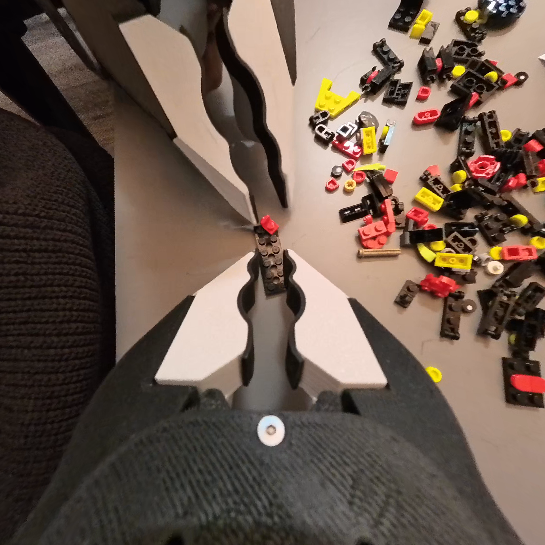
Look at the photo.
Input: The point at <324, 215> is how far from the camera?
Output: 15.8 cm
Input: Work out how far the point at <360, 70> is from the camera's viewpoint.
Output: 17.4 cm
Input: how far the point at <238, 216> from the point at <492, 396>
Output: 18.7 cm
